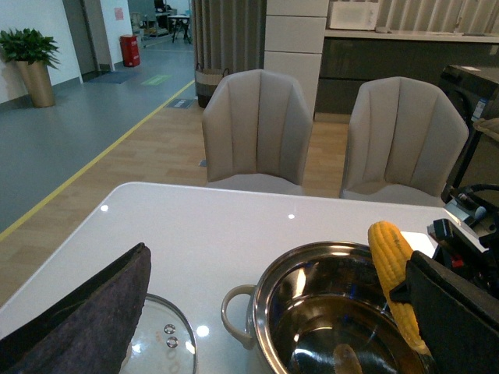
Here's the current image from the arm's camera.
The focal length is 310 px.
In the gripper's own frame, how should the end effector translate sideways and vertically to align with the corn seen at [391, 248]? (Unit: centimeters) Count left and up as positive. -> -14, -15
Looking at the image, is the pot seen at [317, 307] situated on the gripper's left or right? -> right
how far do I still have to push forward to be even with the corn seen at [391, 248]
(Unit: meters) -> 0.18
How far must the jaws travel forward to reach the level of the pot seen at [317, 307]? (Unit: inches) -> 8
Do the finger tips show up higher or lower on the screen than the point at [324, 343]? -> higher
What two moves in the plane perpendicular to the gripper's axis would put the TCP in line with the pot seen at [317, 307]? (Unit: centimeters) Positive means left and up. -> -9, -28
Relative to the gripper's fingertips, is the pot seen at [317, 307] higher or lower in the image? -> lower
